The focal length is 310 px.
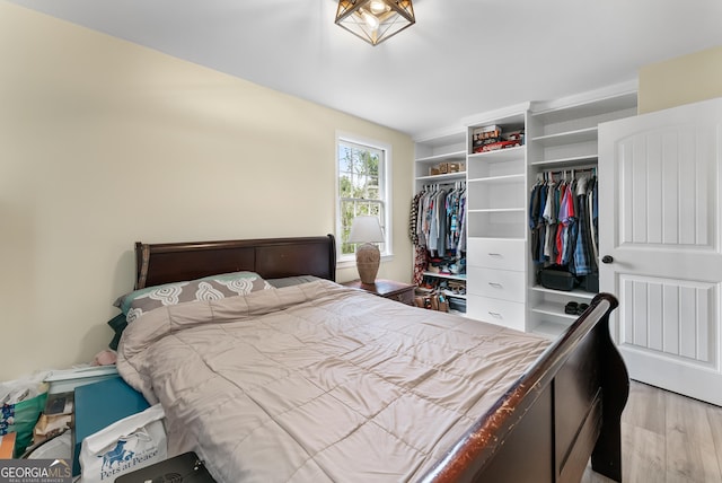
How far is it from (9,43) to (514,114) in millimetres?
3623

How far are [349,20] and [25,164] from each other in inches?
74.2

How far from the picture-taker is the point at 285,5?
1.61 m

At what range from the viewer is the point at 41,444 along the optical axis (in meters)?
1.33

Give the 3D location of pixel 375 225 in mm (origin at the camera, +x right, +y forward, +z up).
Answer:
(136, 2996, 158)

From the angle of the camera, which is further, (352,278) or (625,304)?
(352,278)

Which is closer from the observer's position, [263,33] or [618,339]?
[263,33]

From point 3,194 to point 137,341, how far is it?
1042 mm

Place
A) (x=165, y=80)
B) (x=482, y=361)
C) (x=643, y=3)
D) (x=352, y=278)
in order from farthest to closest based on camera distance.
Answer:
(x=352, y=278) → (x=165, y=80) → (x=643, y=3) → (x=482, y=361)

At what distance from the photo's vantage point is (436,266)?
13.5 ft

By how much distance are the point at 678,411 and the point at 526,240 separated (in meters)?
1.57

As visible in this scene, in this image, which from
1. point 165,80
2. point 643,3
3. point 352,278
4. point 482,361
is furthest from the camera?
point 352,278

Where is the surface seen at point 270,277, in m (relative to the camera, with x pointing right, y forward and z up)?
(-0.74, 2.52, -0.29)

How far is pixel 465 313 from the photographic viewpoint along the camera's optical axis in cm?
368

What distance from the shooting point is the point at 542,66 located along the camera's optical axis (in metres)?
2.25

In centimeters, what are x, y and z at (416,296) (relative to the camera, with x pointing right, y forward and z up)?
(66, 367, -65)

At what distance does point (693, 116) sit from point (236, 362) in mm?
3034

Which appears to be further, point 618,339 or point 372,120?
point 372,120

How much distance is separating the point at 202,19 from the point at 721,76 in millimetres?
3274

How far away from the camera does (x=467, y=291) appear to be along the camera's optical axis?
136 inches

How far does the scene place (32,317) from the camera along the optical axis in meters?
1.65

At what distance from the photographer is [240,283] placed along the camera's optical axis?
6.64ft

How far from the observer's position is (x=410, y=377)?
1.08 metres
